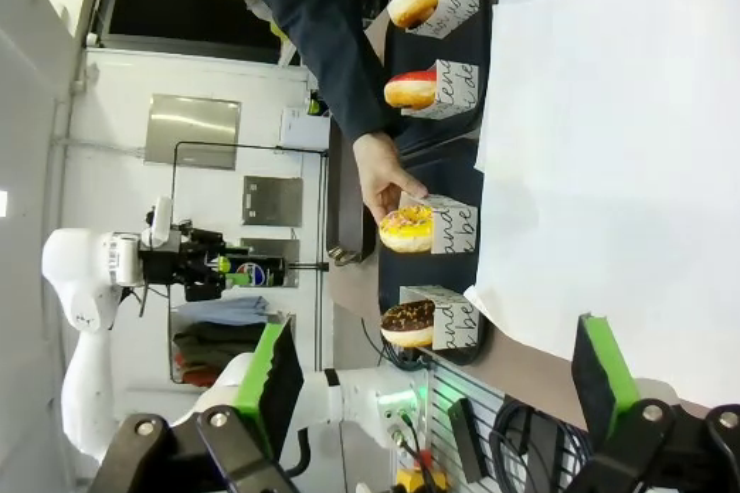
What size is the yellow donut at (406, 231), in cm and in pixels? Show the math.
Real span ~ 5.2 cm
Opposite edges: (406, 207), (406, 252)
Apparent span = 252 - 207 = 45 px
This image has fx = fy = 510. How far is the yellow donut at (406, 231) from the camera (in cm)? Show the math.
Distance from the camera = focal length * real span / apparent span = 510 * 5.2 / 45 = 58.9 cm
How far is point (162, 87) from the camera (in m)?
3.332
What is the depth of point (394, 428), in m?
0.982
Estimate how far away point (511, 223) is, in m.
0.454
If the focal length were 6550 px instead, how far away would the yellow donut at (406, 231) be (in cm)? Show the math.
Distance from the camera = focal length * real span / apparent span = 6550 * 5.2 / 45 = 756.9 cm
